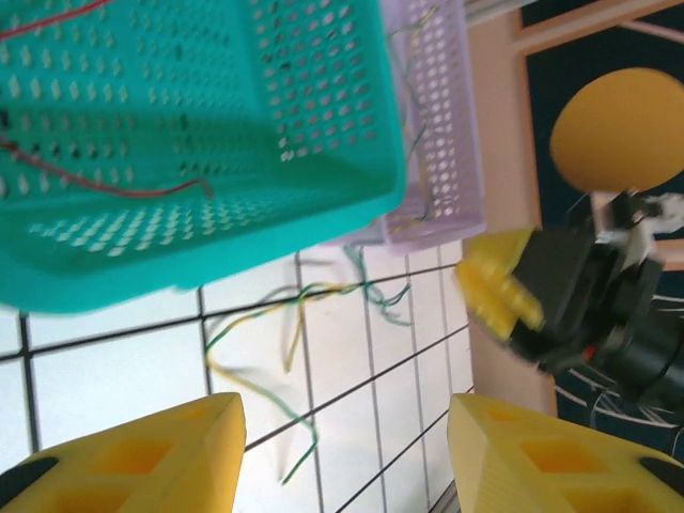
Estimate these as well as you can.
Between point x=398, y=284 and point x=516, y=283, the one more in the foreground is point x=516, y=283.
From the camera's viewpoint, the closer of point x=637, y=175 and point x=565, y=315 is point x=565, y=315.
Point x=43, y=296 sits five inches from the camera.
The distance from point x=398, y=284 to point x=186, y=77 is thirteen inches.
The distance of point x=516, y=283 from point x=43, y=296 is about nine inches.
